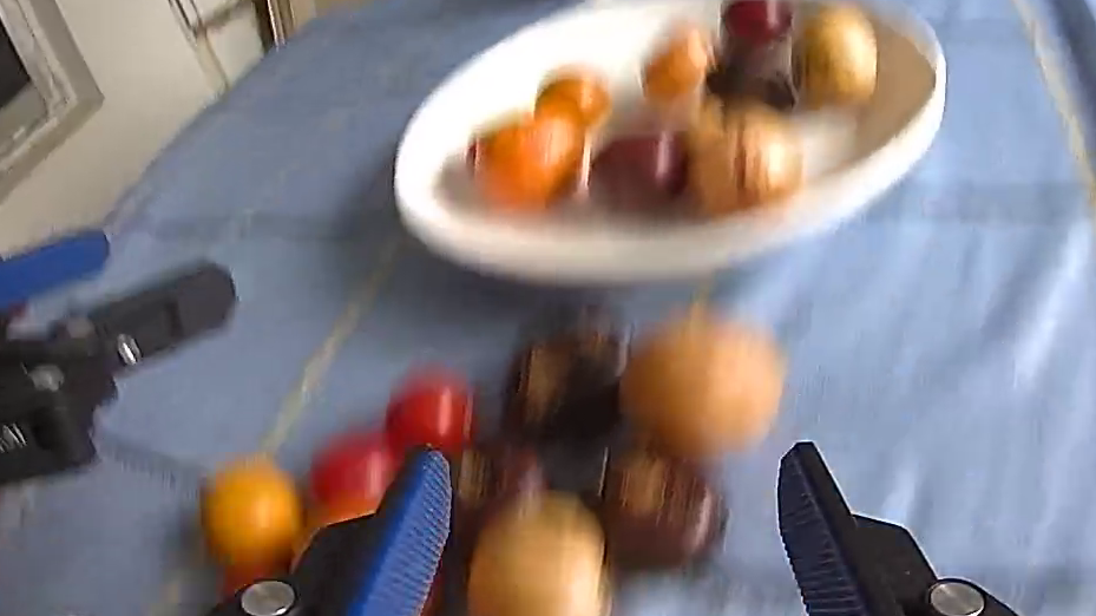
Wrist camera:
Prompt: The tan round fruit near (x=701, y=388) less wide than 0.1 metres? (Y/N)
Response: Y.

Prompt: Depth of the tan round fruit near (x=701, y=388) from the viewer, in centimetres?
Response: Roughly 19 centimetres.

